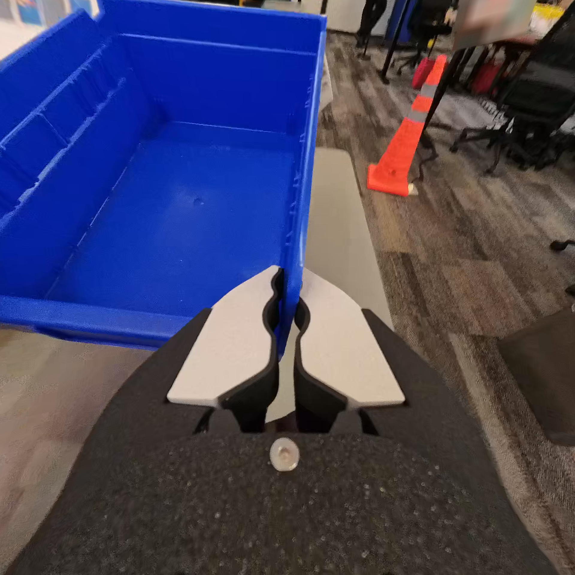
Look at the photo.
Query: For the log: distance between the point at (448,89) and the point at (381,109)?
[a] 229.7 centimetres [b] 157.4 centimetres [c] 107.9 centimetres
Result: b
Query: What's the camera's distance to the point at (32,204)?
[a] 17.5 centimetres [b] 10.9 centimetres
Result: a
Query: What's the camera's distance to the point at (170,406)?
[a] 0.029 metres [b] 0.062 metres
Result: b
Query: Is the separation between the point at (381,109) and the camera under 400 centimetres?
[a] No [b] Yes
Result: b
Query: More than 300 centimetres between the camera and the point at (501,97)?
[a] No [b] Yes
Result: a
